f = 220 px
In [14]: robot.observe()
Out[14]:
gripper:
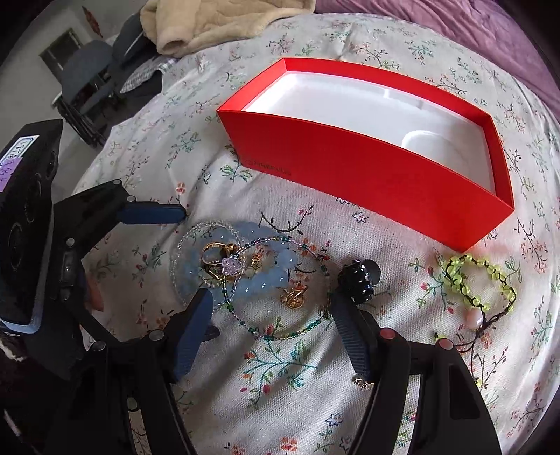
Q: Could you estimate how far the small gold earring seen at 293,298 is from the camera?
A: 4.7 in
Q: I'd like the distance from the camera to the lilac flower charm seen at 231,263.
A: 4.9 in
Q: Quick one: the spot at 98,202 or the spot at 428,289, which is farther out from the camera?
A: The spot at 98,202
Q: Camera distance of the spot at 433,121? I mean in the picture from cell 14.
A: 4.2 in
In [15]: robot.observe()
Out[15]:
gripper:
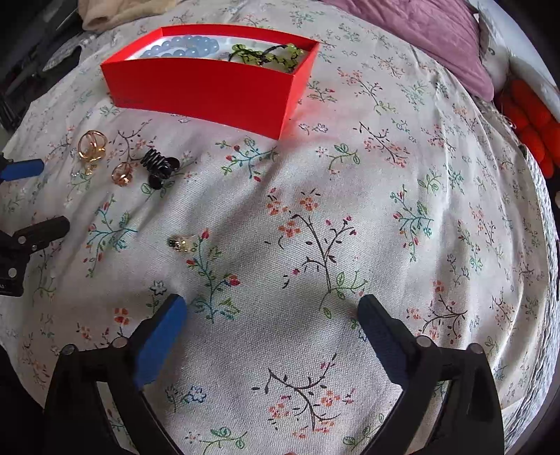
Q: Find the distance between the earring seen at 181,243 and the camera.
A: 4.6 in
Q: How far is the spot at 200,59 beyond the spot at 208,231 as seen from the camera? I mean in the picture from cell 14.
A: 8.3 in
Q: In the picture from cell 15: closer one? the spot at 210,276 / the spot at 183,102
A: The spot at 210,276
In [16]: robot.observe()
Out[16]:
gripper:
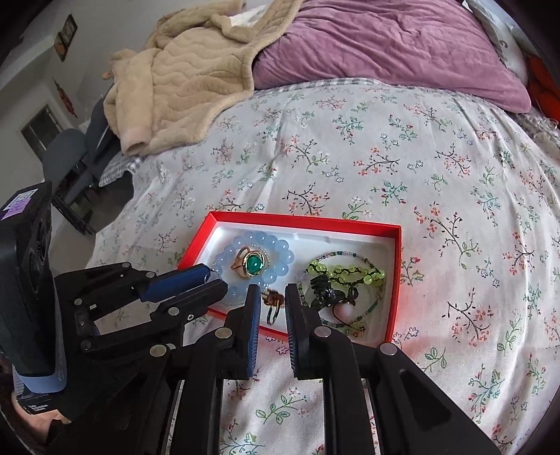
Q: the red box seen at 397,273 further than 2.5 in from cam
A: Yes
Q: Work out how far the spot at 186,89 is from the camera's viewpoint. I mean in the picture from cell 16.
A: 20.0 in
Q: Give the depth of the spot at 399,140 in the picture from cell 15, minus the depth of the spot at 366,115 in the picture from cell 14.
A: 1.8 in
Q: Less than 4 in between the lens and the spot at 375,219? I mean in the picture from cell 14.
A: No
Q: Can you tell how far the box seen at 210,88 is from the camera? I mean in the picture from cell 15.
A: 4.6 in
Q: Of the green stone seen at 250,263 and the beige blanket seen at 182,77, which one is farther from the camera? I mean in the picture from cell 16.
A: The beige blanket
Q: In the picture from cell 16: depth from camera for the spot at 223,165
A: 14.7 in
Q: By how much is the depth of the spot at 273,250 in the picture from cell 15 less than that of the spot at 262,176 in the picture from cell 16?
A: 7.4 in
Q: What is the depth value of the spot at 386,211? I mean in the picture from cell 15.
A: 5.3 in
